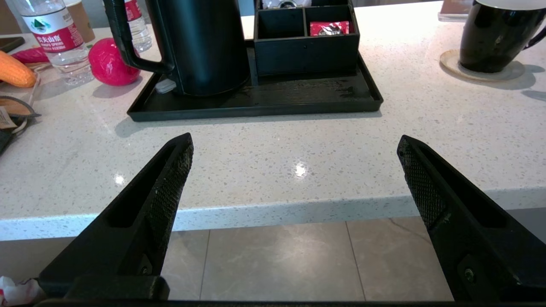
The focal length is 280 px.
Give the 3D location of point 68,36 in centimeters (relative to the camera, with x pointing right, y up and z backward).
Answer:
(-31.8, 18.5, -42.0)

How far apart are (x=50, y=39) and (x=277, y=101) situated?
35.1cm

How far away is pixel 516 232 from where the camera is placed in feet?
0.262

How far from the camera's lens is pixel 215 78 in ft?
1.287

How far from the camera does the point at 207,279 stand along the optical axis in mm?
1108

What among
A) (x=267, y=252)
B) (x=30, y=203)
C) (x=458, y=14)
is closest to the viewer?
(x=30, y=203)

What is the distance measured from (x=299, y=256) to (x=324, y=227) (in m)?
0.165

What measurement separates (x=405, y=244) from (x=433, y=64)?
0.878 metres

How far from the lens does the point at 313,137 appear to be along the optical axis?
0.338 meters

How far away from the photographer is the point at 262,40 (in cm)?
41.2

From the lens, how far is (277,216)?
0.284m

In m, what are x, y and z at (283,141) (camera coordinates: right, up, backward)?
(0.010, 0.019, -0.335)

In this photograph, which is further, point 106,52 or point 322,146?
point 106,52

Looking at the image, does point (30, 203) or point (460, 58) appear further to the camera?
point (460, 58)

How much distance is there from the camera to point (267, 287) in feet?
3.504

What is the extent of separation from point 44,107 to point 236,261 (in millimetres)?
911

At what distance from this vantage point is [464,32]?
0.427 m

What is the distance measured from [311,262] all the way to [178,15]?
102.1cm

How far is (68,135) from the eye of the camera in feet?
1.197

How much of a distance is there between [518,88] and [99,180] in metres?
0.573

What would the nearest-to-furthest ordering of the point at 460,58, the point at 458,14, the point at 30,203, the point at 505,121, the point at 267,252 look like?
the point at 30,203, the point at 505,121, the point at 460,58, the point at 458,14, the point at 267,252

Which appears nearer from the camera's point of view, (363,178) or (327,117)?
(363,178)

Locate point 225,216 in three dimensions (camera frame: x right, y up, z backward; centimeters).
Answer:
(-5.0, -6.0, -28.2)
